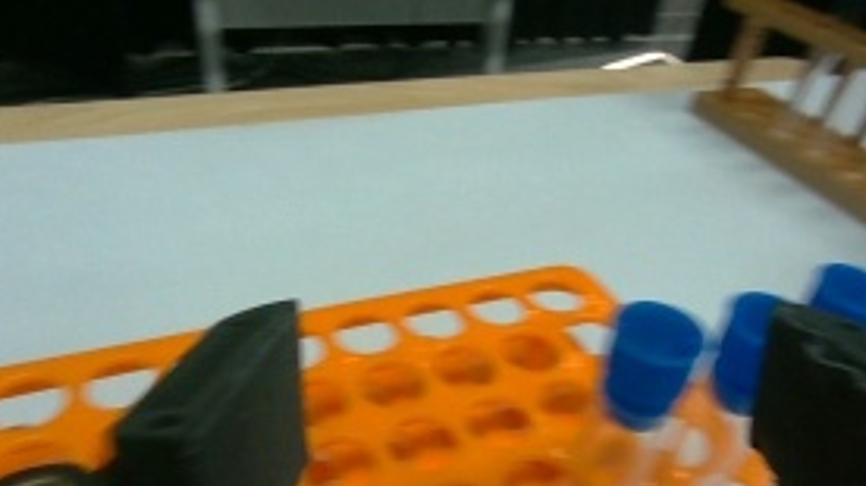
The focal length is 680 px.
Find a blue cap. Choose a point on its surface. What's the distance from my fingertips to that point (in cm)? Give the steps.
Where the fingertips would meet: at (525, 369), depth ≈ 11.4 cm
Blue cap: at (660, 333), depth ≈ 11.4 cm
Forward = object depth - fingertip depth = 11.4 - 11.4 = 0.0 cm
Right of the fingertips ≈ 2.3 cm
Down from the fingertips ≈ -0.6 cm
Straight-line distance = √(forward² + right² + down²) = √(0.0² + 2.3² + (-0.6)²) = 2.4 cm
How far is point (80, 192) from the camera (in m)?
0.332
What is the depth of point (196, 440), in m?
0.066
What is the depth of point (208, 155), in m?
0.377
